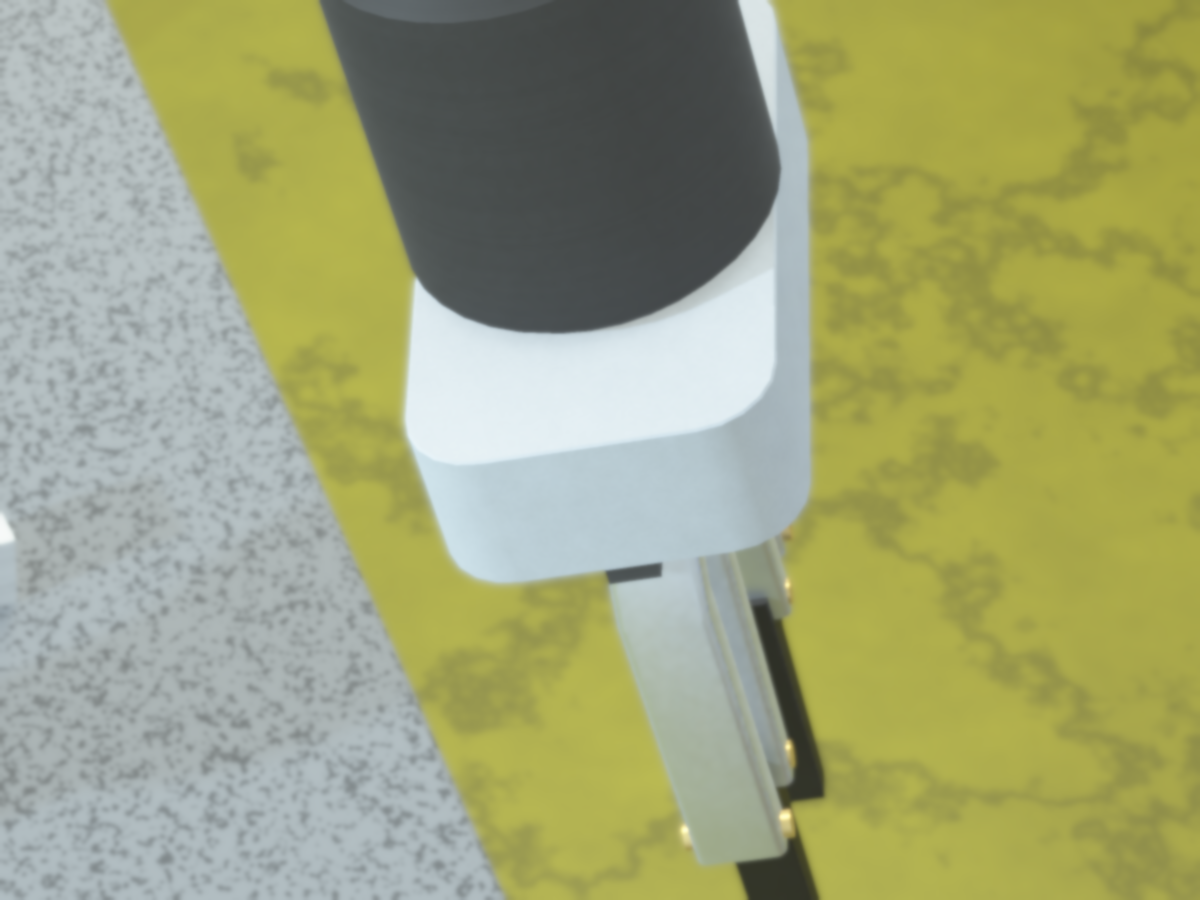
<question>Identify the one closer to the camera: the spot at x=716, y=133 or the spot at x=2, y=599. Tell me briefly.</question>
<answer>The spot at x=716, y=133 is closer.</answer>
<question>Tell me how far into the scene the spot at x=1083, y=77 sits, measured from the camera. A rough figure will do. Tell me briefly.</question>
<answer>I'd estimate 9 feet.</answer>
<question>distance from camera to the spot at x=1039, y=353? A rough figure will do. Tell me briefly.</question>
<answer>Its depth is about 8 feet.</answer>
